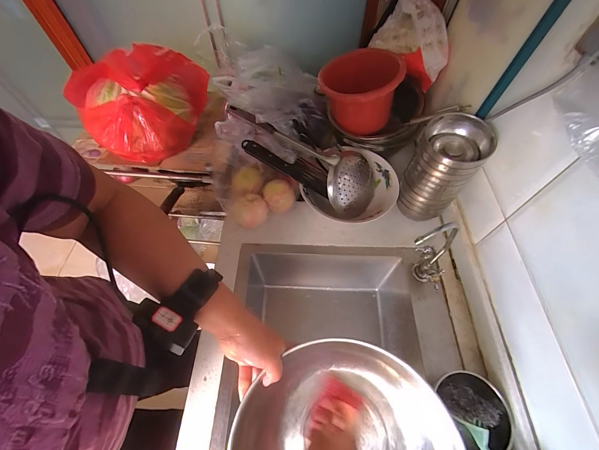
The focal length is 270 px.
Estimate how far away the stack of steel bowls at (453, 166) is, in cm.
56.6
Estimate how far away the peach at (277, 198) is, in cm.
65.6
